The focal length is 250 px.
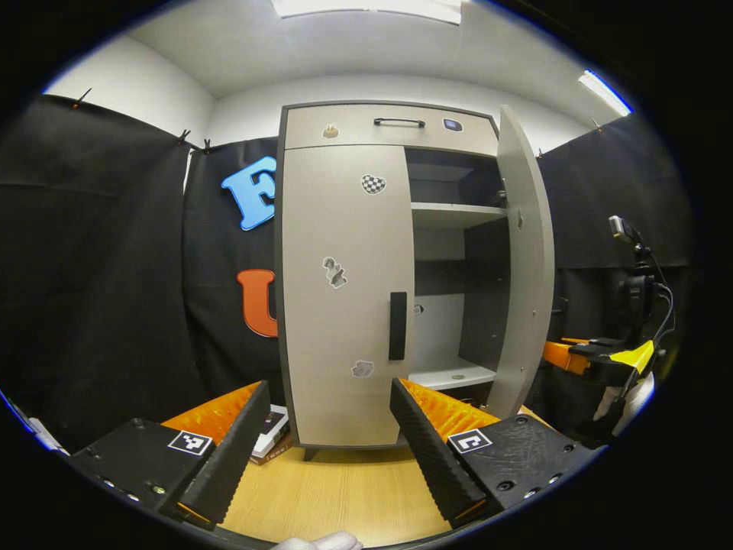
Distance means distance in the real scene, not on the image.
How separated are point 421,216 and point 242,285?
2.259ft

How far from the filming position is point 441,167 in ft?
1.821

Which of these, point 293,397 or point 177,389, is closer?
point 293,397

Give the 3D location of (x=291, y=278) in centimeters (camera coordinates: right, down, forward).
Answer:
(-13.8, 0.7, 43.3)

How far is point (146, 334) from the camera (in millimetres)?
568

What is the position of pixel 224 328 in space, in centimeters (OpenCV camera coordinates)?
(-55.4, 24.2, 82.1)

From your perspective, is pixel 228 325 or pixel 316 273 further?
pixel 228 325

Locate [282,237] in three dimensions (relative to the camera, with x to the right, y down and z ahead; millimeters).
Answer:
(-153, -79, 427)

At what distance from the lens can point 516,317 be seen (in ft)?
1.463

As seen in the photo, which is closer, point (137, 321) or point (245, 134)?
point (137, 321)

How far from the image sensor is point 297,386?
1.488 feet

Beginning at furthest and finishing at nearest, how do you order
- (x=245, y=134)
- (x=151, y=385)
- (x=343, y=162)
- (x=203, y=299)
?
(x=245, y=134)
(x=203, y=299)
(x=151, y=385)
(x=343, y=162)

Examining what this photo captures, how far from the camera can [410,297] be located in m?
0.452

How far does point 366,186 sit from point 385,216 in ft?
0.247

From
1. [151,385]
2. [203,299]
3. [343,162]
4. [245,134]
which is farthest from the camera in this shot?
[245,134]

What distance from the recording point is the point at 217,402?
94mm

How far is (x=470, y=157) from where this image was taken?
0.472m

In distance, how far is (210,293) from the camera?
810 mm

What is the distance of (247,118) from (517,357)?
1.842m

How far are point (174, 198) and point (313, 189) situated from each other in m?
0.718

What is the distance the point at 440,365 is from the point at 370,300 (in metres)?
0.383

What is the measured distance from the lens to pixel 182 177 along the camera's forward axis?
2.378ft

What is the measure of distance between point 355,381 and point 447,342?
40.6 centimetres
